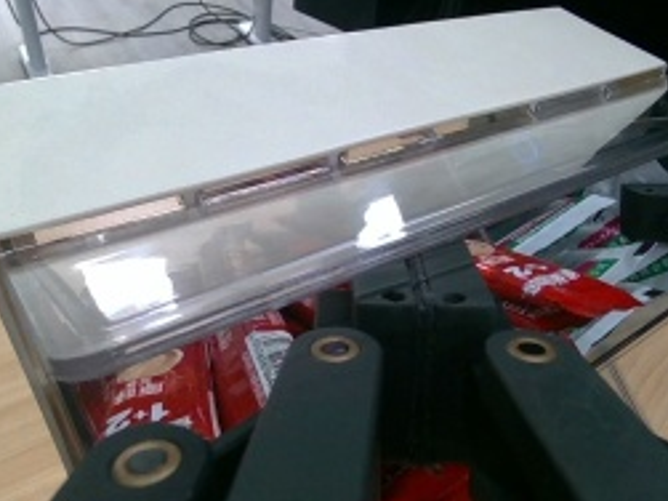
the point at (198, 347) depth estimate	0.145 meters
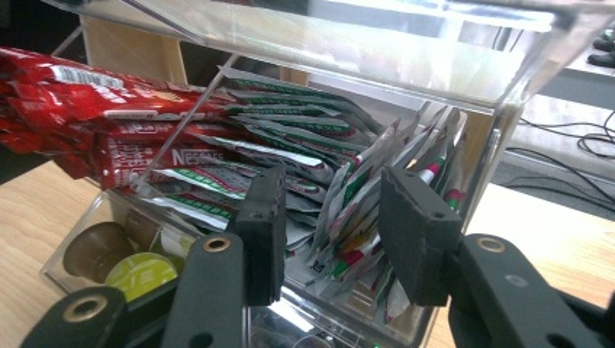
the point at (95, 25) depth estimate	0.220 meters
